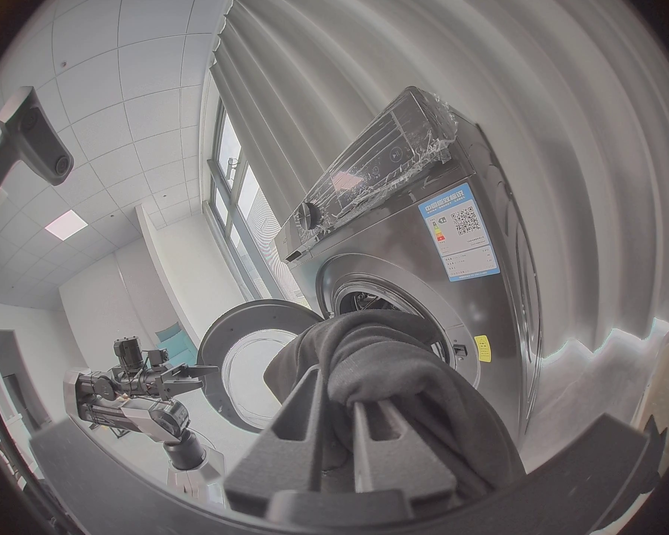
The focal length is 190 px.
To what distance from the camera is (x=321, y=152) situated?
82.1 cm

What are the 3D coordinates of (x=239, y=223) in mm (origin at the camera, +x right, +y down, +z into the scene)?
(-1424, -659, 2692)

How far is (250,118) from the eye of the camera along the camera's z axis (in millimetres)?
1032

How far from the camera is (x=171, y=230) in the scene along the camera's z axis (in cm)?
316.7

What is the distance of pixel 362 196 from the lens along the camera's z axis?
0.27 m

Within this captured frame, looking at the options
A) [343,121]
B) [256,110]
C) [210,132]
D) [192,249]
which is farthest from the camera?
[192,249]

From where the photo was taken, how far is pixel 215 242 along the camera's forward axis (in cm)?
353.4

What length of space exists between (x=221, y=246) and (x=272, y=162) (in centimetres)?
303.3

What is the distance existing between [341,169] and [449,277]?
8.96 inches

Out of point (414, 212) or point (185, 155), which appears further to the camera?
point (185, 155)

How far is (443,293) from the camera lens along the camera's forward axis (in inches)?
9.82

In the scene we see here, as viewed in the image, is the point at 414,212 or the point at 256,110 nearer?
the point at 414,212

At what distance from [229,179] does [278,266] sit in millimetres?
1396

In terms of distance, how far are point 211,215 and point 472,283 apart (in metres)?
4.30

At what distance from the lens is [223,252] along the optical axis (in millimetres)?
3506

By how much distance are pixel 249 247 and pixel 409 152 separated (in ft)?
9.57

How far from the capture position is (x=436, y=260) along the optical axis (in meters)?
0.24

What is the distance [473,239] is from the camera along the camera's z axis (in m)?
0.19

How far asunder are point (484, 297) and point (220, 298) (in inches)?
158.19

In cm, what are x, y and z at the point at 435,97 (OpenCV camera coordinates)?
(11.7, -19.8, 16.2)

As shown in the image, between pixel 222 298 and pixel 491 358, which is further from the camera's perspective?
pixel 222 298

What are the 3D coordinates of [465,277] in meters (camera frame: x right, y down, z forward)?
(0.164, 0.012, 0.214)

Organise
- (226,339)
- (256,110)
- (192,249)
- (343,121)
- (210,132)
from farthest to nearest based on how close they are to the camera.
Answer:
(192,249), (210,132), (256,110), (343,121), (226,339)
